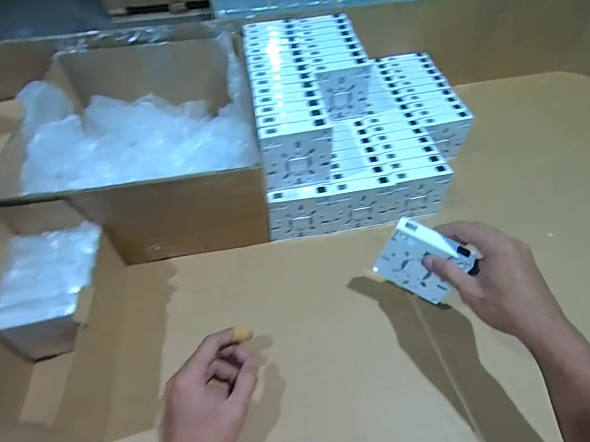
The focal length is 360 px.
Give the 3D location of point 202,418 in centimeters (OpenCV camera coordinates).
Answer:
(-8.5, 18.1, 33.0)

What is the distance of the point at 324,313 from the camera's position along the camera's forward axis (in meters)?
0.461

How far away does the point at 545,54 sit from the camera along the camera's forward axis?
2.523 feet

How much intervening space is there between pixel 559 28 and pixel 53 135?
945mm

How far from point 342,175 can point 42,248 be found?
0.368 metres

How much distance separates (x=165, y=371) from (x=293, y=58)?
45.1cm

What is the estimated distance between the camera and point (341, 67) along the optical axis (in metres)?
0.508

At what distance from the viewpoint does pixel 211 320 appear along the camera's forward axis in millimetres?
456

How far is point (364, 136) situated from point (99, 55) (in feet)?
1.539

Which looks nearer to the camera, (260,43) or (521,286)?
(521,286)

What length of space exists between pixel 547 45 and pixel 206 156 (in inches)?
30.23

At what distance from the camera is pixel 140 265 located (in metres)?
0.497

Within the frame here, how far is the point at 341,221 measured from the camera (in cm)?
52.3

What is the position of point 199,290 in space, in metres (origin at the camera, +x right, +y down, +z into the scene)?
(-0.128, 0.094, 0.483)

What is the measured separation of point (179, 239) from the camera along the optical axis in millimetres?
493

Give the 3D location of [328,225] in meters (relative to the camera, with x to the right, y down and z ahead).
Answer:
(0.049, 0.006, 0.522)

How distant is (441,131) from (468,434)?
43.0cm

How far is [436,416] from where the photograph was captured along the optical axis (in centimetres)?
38.4

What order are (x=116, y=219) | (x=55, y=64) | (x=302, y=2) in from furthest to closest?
(x=302, y=2)
(x=55, y=64)
(x=116, y=219)

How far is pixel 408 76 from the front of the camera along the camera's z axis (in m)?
0.651

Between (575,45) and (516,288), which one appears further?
(575,45)

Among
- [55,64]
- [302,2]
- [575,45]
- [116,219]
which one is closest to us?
[116,219]

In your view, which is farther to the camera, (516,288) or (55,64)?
(55,64)
